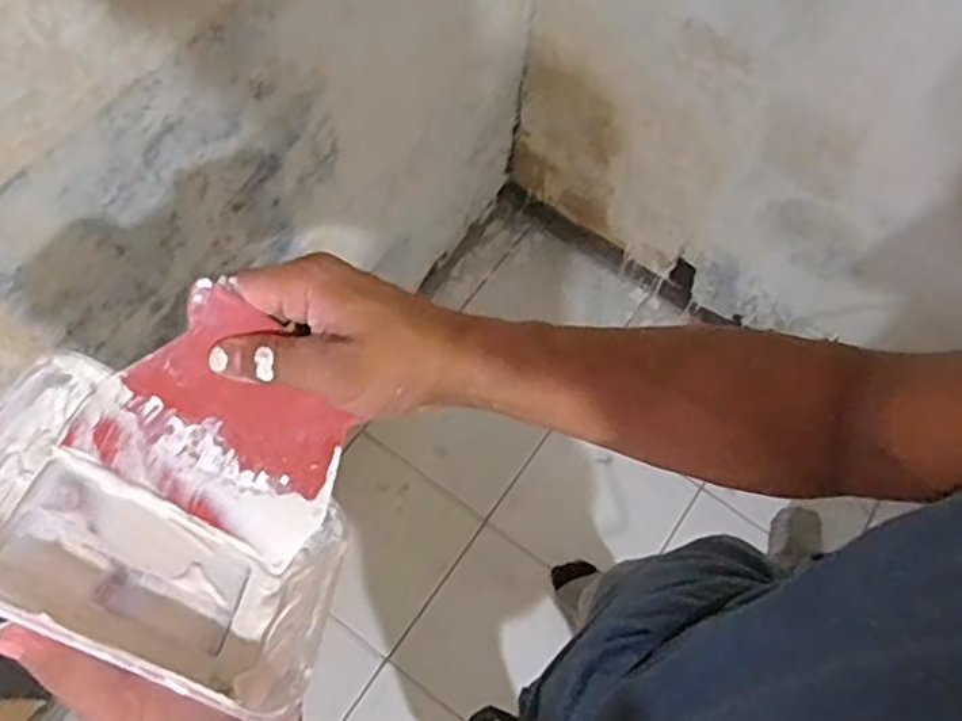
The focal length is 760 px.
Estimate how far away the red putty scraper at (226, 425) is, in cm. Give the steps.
Edges: (93, 395), (318, 529)
Physical size ≈ 13.0 cm
Size in pixels = sqrt((318 - 93)^2 + (529 - 395)^2) = 262 px
Depth = focal length * physical size / size in pixels = 760 * 13.0 / 262 = 37.7 cm
